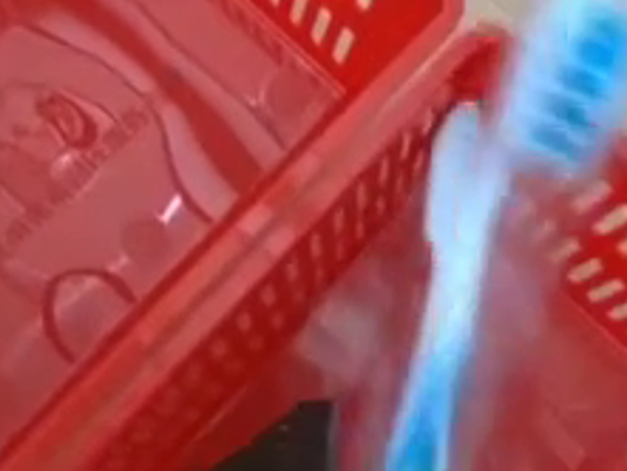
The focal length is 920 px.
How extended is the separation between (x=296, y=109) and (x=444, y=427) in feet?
0.28

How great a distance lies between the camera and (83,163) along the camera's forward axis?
0.22 metres

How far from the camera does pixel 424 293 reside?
220 millimetres

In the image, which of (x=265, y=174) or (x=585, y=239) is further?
(x=265, y=174)

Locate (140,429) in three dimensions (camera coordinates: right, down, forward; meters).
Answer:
(-0.032, 0.036, 0.171)

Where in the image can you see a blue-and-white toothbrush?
[458, 305]

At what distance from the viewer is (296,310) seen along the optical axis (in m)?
0.20

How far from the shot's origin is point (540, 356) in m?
0.22

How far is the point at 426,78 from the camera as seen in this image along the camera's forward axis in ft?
0.58

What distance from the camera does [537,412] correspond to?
220 millimetres

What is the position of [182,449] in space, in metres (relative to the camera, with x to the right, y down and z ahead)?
(-0.029, 0.048, 0.205)

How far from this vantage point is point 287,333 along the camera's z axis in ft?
0.69

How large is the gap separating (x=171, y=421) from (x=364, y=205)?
2.28 inches

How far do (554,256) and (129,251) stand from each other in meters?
0.10

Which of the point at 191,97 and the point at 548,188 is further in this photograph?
the point at 191,97

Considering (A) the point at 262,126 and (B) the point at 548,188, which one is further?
(A) the point at 262,126

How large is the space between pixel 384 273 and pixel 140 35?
8.3cm

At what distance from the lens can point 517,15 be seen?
0.24 m
